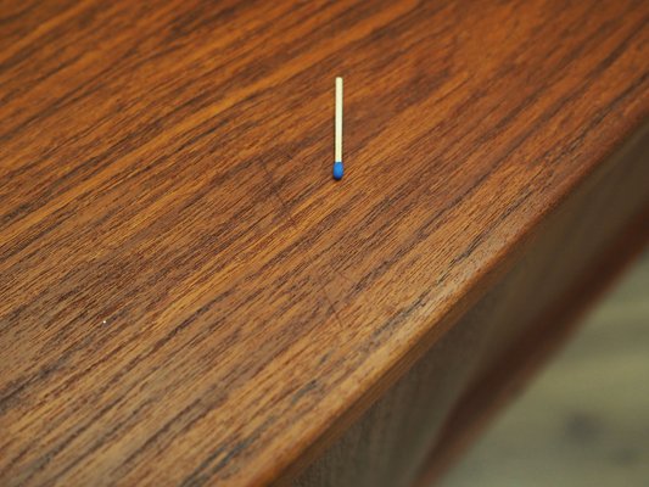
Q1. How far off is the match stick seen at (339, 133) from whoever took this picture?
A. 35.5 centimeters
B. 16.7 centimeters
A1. A

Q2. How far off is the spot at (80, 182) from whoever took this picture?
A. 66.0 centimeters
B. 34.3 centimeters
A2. B

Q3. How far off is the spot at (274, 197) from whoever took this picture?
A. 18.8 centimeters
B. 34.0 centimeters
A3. B

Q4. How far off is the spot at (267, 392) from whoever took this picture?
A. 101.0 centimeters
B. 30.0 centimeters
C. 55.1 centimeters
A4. B

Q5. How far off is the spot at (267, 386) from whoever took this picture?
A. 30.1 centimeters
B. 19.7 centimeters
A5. A

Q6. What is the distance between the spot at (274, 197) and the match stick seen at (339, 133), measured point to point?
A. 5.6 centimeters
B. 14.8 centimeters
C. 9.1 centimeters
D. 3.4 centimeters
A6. D

